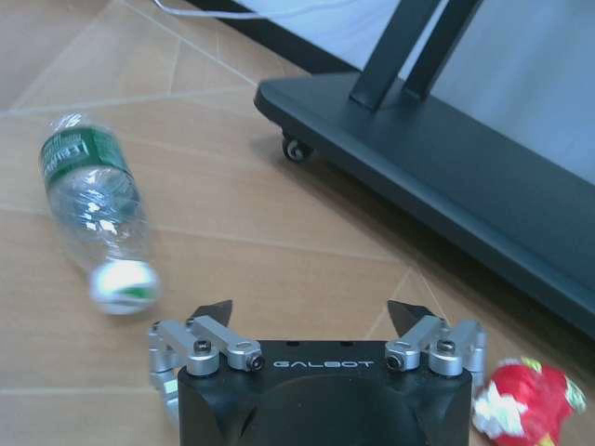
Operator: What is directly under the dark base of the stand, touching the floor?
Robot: A small caster wheel
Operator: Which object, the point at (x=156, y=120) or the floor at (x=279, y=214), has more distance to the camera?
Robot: The point at (x=156, y=120).
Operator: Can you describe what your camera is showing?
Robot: My gripper is above a tan floor with a plastic bottle lying on the left, a crinkly red, white and green item at the lower right, and a dark wheeled stand behind.
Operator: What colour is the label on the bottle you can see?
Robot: Green
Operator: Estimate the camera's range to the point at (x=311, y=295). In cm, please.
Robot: Depth: 31.1 centimetres.
